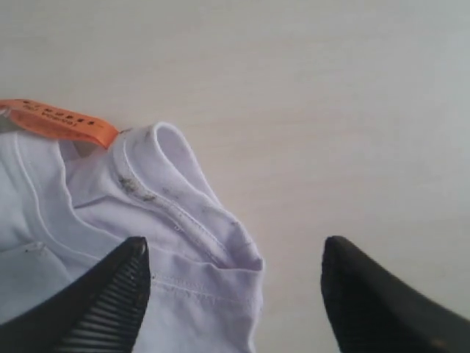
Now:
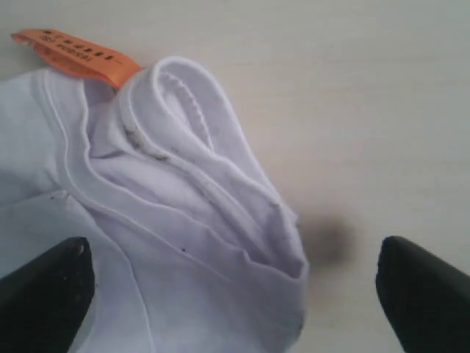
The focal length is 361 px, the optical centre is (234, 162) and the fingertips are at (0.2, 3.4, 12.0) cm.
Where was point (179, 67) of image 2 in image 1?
[164, 129]
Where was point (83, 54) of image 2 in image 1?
[67, 120]
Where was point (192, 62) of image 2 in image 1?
[171, 125]
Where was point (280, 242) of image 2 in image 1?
[242, 248]
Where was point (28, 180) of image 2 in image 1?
out of view
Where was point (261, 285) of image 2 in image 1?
[229, 286]
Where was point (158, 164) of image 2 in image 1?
[140, 205]
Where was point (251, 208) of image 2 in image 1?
[215, 229]
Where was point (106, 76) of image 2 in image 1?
[95, 137]
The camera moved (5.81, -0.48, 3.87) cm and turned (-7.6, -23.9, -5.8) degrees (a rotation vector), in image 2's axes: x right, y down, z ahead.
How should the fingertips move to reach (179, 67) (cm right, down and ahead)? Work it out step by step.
In image 1: (164, 129)
Lens distortion: small
Without the rotation = (164, 129) rotated by (7.6, 23.9, 5.8) degrees = (323, 79)
Shift in x = 323 − 179 = 144 px
Pixels from centre = 323 − 234 = 89 px
Depth = (focal length × move right − pixels from centre × move ahead) / shift = (361 × 5.81 − 89 × 3.87) / 144 = (2097.41 − 344.43) / 144 = 1752.98 / 144 = 12.2 cm
Right of the camera = (x − centre x) × depth / focal length = (179 − 234) × 12.2 / 361 = -1.9 cm
Down from the camera = (y − centre y) × depth / focal length = (67 − 162) × 12.2 / 361 = -3.2 cm
Offset = (right, down, depth) − fingertips = (-1.9, -3.2, 12.2) − (0.2, 3.4, 12.0) = (-2.1, -6.6, 0.2) cm
Would the fingertips close on that exact spot? no
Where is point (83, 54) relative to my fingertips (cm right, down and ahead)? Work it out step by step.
In image 1: (67, 120)
Lens distortion: small
Without the rotation = (67, 120) rotated by (7.6, 23.9, 5.8) degrees = (233, 68)
Shift in x = 233 − 83 = 150 px
Pixels from centre = 233 − 234 = -1 px
Depth = (focal length × move right − pixels from centre × move ahead) / shift = (361 × 5.81 − (-1) × 3.87) / 150 = (2097.41 − (-3.87)) / 150 = 2101.28 / 150 = 14.0 cm
Right of the camera = (x − centre x) × depth / focal length = (83 − 234) × 14.0 / 361 = -5.9 cm
Down from the camera = (y − centre y) × depth / focal length = (54 − 162) × 14.0 / 361 = -4.2 cm
Offset = (right, down, depth) − fingertips = (-5.9, -4.2, 14.0) − (0.2, 3.4, 12.0) = (-6.1, -7.6, 2.0) cm
Would the fingertips close on that exact spot? no
